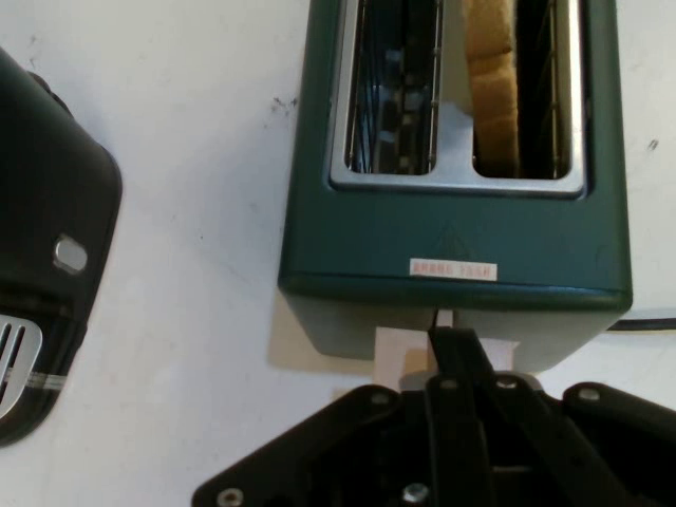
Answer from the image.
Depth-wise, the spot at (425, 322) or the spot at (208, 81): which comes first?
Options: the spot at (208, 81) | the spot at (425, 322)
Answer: the spot at (425, 322)
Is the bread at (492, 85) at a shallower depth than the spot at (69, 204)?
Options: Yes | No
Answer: Yes
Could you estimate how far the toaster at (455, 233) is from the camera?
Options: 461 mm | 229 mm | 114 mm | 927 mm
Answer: 229 mm
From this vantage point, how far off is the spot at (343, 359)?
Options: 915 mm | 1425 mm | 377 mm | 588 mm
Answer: 377 mm
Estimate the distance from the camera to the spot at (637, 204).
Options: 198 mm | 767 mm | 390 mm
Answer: 390 mm
